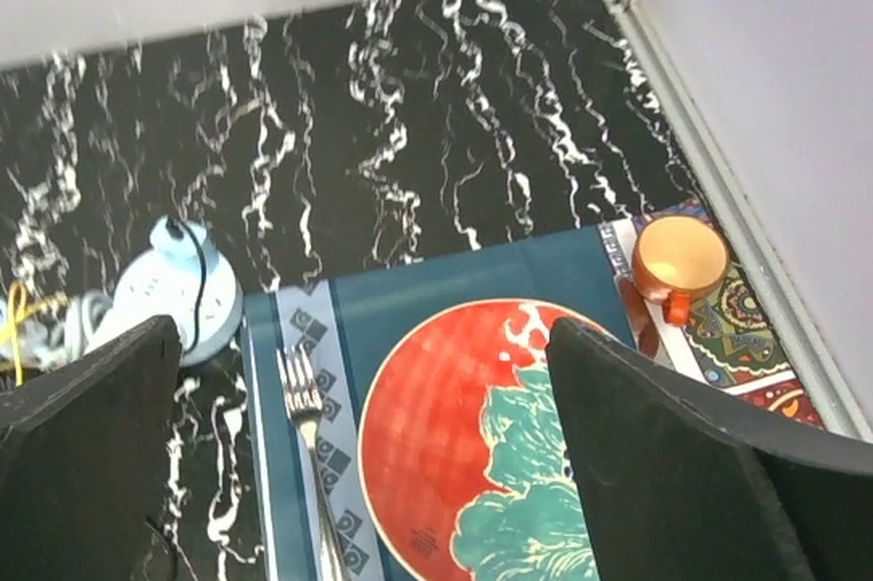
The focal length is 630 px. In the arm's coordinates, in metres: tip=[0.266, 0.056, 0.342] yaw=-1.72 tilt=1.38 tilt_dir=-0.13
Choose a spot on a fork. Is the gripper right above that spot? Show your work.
Fork: pixel (293, 364)
Where the gripper would land: (411, 508)
Offset right in the image ~ -0.090 m
Offset up in the image ~ 0.110 m
Image right, in the arm's axes = (cos(yaw), sin(yaw)) = (cos(-1.72), sin(-1.72)) = (-0.149, -0.989)
Image up, in the arm's axes = (-sin(yaw), cos(yaw)) = (0.989, -0.149)
Move = offset right * image right + offset up * image up = -0.090 * (-0.149, -0.989) + 0.110 * (0.989, -0.149) = (0.122, 0.073) m
Target = tip + move = (0.266, 0.056) + (0.122, 0.073) = (0.388, 0.129) m
Distance to move = sqrt(0.122**2 + 0.073**2) = 0.142 m
Lined up (within 0.02 m)? 0.142 >= 0.02, so no
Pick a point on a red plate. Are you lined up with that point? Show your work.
Red plate: pixel (426, 445)
Where the gripper would land: (411, 508)
Offset right in the image ~ 0.012 m
Offset up in the image ~ 0.043 m
Image right, in the arm's axes = (cos(yaw), sin(yaw)) = (cos(-1.72), sin(-1.72)) = (-0.149, -0.989)
Image up, in the arm's axes = (-sin(yaw), cos(yaw)) = (0.989, -0.149)
Move = offset right * image right + offset up * image up = 0.012 * (-0.149, -0.989) + 0.043 * (0.989, -0.149) = (0.041, -0.018) m
Target = tip + move = (0.266, 0.056) + (0.041, -0.018) = (0.307, 0.038) m
Distance to move = sqrt(0.041**2 + (-0.018)**2) = 0.045 m
Lined up (within 0.02 m)? 0.045 >= 0.02, so no
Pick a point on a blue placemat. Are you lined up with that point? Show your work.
Blue placemat: pixel (348, 317)
Where the gripper would land: (411, 508)
Offset right in the image ~ -0.046 m
Offset up in the image ~ 0.148 m
Image right, in the arm's axes = (cos(yaw), sin(yaw)) = (cos(-1.72), sin(-1.72)) = (-0.149, -0.989)
Image up, in the arm's axes = (-sin(yaw), cos(yaw)) = (0.989, -0.149)
Move = offset right * image right + offset up * image up = -0.046 * (-0.149, -0.989) + 0.148 * (0.989, -0.149) = (0.153, 0.023) m
Target = tip + move = (0.266, 0.056) + (0.153, 0.023) = (0.419, 0.079) m
Distance to move = sqrt(0.153**2 + 0.023**2) = 0.155 m
Lined up (within 0.02 m)? 0.155 >= 0.02, so no
